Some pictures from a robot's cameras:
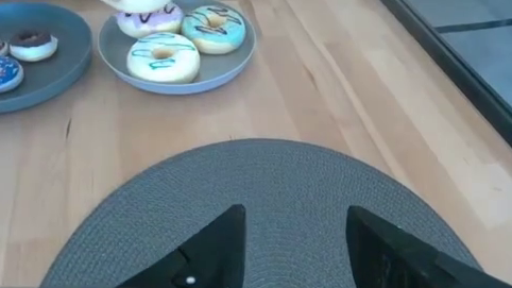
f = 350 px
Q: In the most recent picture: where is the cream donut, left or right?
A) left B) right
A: A
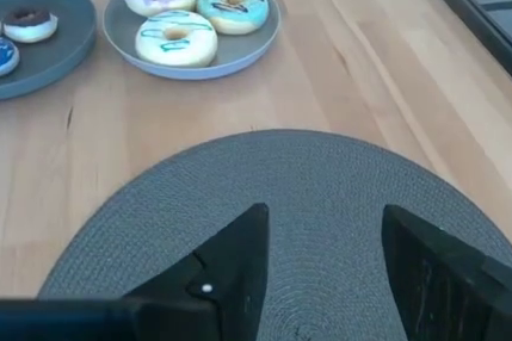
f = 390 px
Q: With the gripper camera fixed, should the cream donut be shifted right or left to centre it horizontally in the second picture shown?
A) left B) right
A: B
